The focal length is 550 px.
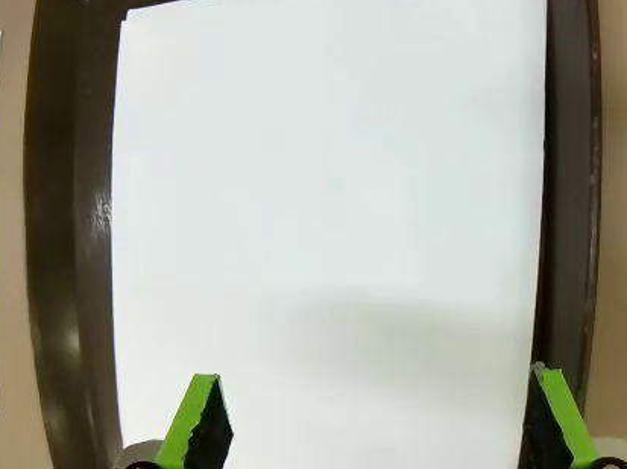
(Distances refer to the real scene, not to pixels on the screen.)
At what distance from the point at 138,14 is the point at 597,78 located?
8.72 inches

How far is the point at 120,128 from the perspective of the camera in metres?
0.271

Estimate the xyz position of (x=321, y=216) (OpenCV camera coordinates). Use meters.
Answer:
(0.003, -0.007, 0.223)

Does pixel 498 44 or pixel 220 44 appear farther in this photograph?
pixel 220 44

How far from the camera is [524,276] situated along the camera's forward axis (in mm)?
187

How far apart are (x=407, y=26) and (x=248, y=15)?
75mm

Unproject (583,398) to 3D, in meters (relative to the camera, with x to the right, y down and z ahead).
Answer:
(0.092, 0.058, 0.167)

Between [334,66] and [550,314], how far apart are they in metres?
0.128

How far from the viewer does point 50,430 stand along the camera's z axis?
29.5cm

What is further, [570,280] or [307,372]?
[307,372]

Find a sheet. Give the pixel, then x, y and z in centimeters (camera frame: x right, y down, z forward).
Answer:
[327,219], at (0.5, -0.6, 22.2)

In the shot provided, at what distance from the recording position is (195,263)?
255 mm

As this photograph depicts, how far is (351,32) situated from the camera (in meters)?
0.211

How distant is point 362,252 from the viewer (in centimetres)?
21.6

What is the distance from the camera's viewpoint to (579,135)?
168 mm

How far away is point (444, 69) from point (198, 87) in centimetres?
11.5

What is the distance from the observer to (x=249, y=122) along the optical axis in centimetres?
23.5

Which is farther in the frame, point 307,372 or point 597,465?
point 307,372
